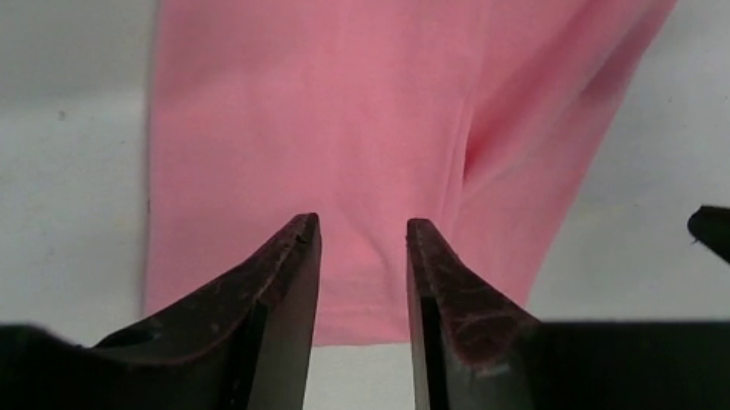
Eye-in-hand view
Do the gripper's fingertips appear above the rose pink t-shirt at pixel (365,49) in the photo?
no

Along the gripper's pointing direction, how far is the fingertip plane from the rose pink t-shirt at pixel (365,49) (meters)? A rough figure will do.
0.09

